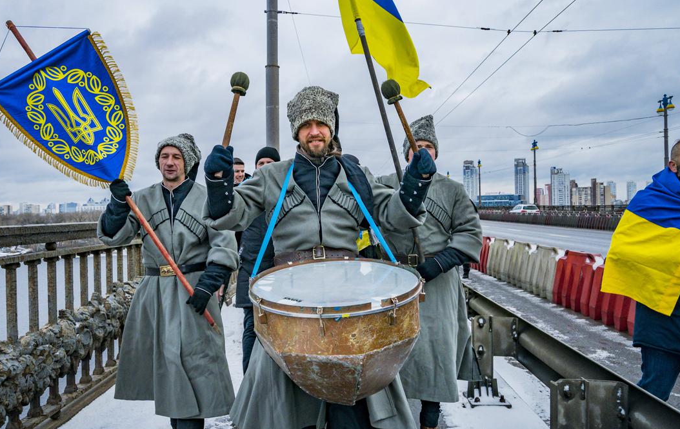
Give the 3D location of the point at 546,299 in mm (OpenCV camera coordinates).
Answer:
(3746, 1537, 8904)

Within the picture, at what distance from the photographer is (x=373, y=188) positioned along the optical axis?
2735mm

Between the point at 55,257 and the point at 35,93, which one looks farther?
the point at 55,257

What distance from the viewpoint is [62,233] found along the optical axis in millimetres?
3556

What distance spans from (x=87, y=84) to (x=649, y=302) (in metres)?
3.84

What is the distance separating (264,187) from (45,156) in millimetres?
1370

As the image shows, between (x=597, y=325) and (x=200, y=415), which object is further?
(x=597, y=325)

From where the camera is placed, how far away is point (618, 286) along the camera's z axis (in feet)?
11.6

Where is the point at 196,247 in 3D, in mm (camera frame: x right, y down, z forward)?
(-953, 218, 3180)

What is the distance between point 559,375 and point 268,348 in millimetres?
1760

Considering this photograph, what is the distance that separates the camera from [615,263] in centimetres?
360

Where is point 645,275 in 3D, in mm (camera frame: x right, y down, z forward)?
(2040, 409, 3289)

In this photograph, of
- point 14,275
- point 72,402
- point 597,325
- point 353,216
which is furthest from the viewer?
point 597,325

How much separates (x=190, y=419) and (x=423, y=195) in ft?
6.38

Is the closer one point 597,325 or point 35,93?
point 35,93

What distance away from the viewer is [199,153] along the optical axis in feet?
11.7

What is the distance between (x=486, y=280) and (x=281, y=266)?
997 cm

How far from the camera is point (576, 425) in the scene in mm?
2329

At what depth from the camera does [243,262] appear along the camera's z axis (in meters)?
4.13

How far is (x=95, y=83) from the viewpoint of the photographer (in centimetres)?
296

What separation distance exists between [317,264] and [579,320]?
248 inches

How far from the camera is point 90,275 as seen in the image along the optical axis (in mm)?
6214

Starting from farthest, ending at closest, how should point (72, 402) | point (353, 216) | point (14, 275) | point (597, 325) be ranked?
point (597, 325)
point (72, 402)
point (14, 275)
point (353, 216)
